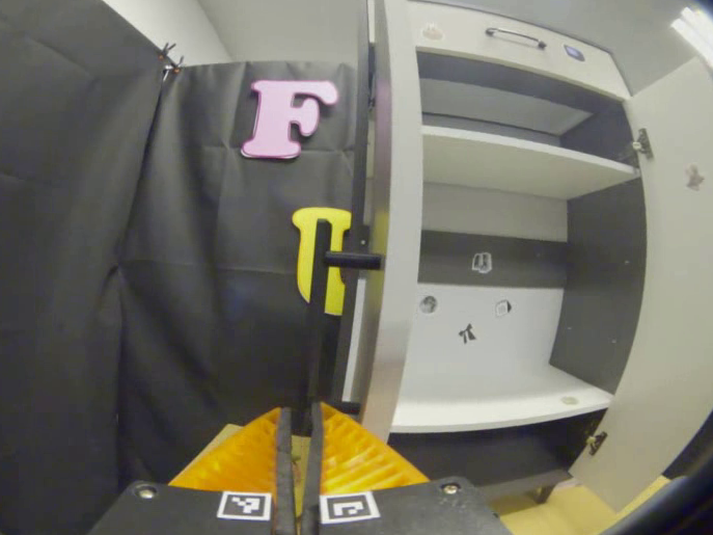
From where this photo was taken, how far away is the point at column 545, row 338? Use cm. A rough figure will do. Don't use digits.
seventy-two centimetres
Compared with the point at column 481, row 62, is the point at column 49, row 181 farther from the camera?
yep
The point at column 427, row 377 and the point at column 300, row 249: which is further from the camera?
the point at column 300, row 249
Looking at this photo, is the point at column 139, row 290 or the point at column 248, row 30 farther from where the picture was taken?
the point at column 248, row 30
